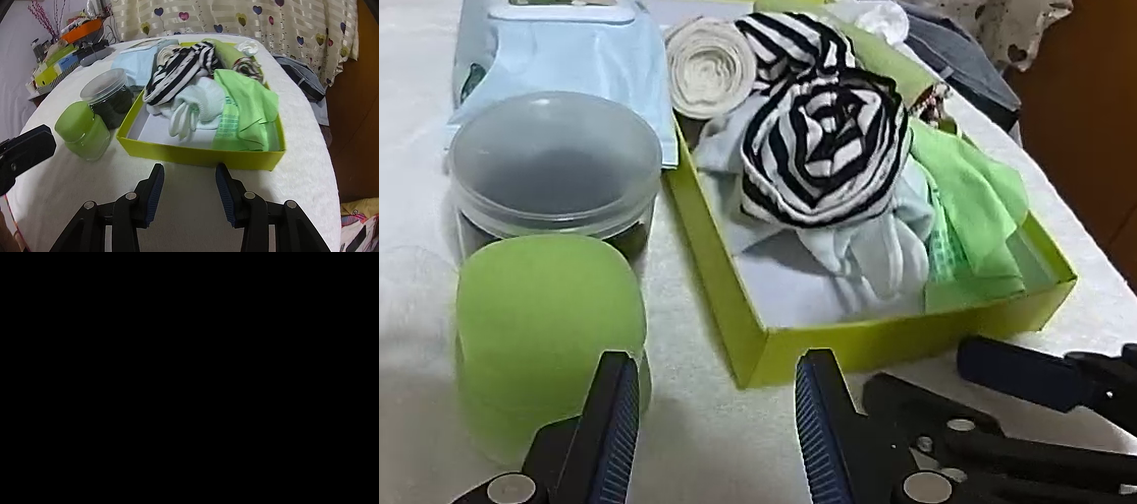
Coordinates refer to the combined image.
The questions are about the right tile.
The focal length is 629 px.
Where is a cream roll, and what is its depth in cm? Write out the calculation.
Location: (709, 68)
Edges: (668, 72), (756, 65)
Size in pixels = √((756 − 668)² + (72 − 65)²) = 88 px
True size ≈ 3.8 cm
Depth = focal length × true size / size in pixels = 629 × 3.8 / 88 = 27.2 cm
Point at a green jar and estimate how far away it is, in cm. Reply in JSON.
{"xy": [551, 332], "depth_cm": 14.5}
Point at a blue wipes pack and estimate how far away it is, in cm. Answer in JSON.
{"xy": [551, 38], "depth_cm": 24.3}
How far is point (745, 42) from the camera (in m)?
0.27
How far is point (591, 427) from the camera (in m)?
0.09
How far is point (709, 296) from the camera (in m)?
0.23
